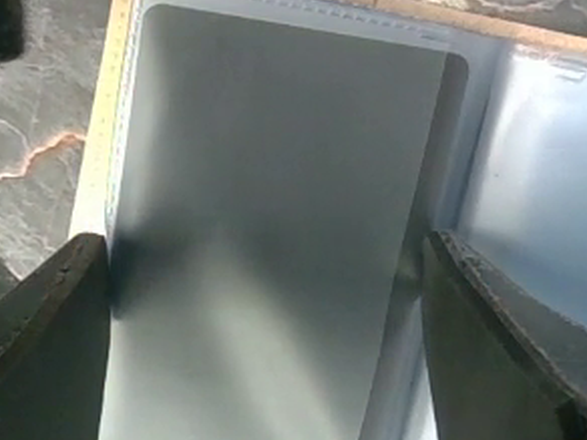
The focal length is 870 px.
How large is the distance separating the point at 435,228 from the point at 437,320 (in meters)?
0.020

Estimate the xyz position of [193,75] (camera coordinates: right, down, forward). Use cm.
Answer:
(-1.6, -2.4, 14.2)

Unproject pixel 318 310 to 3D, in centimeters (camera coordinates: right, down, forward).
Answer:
(0.4, 1.5, 15.3)

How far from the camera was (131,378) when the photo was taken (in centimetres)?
15.4

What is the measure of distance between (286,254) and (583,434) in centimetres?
8.2

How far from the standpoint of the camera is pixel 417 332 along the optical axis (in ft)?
0.507

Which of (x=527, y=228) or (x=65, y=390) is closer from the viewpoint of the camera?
(x=65, y=390)

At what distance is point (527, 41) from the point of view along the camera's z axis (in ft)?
0.503

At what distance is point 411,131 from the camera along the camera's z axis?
0.145 meters

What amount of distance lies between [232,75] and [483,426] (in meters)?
0.069

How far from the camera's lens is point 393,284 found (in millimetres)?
151

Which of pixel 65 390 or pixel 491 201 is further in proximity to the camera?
pixel 491 201

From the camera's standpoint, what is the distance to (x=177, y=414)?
157mm

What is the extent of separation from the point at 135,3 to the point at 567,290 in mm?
87

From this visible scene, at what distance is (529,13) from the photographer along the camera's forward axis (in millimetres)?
153

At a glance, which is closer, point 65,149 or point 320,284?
point 320,284

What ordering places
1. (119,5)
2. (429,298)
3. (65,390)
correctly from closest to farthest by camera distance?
(65,390), (429,298), (119,5)

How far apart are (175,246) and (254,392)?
3.0cm

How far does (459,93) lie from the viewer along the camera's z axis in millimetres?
144

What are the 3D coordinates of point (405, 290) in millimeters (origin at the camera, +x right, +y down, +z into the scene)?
(19, 12, 152)

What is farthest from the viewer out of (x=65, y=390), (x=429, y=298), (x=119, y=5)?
(x=119, y=5)

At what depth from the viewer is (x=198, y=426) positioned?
15.8 cm

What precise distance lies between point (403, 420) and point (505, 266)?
0.111 feet
